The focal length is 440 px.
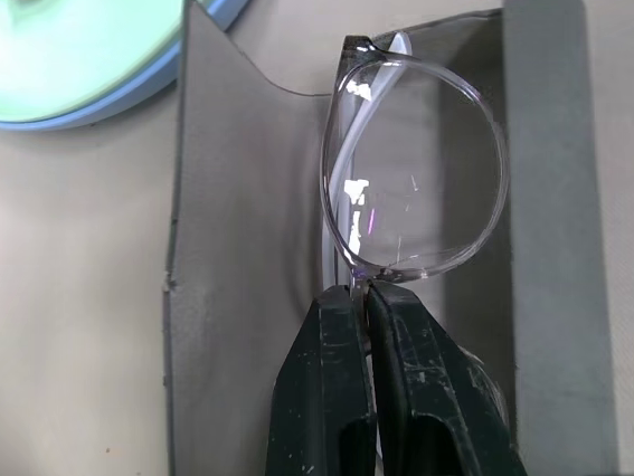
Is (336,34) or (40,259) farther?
(40,259)

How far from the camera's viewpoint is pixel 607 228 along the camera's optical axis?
11.7 centimetres

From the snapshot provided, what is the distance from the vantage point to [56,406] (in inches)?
6.89

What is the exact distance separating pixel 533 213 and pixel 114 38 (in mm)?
158

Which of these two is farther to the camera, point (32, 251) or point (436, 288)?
point (32, 251)

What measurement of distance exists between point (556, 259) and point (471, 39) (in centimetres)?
6.5

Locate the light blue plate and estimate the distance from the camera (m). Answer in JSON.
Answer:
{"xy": [102, 46], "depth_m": 0.168}

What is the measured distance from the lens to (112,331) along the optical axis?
169 mm

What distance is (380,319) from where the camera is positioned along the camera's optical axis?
0.264 feet

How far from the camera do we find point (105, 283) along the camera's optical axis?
173mm

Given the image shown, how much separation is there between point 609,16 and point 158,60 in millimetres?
141

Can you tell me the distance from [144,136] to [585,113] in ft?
0.477

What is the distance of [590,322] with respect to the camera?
95mm

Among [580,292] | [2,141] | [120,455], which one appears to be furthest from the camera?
[2,141]

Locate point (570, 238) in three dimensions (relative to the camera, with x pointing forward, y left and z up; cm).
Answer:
(9.8, -5.7, 0.0)

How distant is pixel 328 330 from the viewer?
75 mm

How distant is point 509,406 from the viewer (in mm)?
104

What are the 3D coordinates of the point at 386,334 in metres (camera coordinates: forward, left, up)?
(0.075, -0.012, -0.017)

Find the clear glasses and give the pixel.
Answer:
[420, 191]
